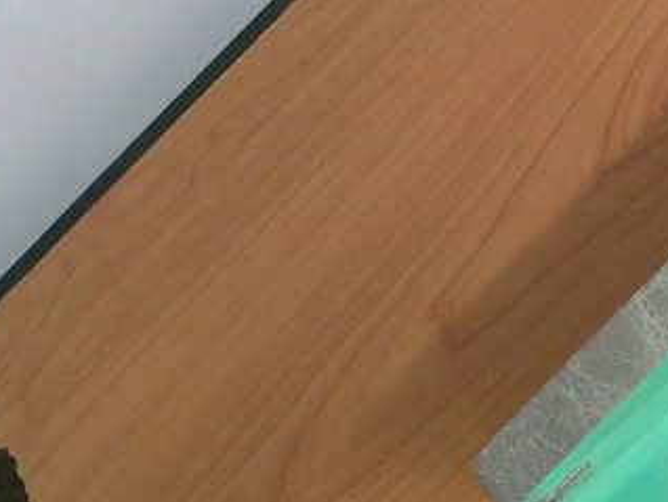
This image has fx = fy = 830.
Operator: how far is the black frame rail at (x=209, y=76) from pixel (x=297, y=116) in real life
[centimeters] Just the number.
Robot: 8.7
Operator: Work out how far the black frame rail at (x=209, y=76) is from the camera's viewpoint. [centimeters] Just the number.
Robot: 46.5
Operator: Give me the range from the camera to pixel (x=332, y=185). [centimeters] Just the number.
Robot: 37.8
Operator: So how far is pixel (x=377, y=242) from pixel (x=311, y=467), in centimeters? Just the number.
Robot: 9.6
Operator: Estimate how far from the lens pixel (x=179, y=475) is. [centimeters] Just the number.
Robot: 36.3
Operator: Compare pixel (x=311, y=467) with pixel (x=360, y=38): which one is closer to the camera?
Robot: pixel (x=311, y=467)
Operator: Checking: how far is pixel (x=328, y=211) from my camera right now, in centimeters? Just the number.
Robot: 37.4
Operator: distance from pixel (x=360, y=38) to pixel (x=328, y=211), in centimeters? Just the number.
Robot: 9.3
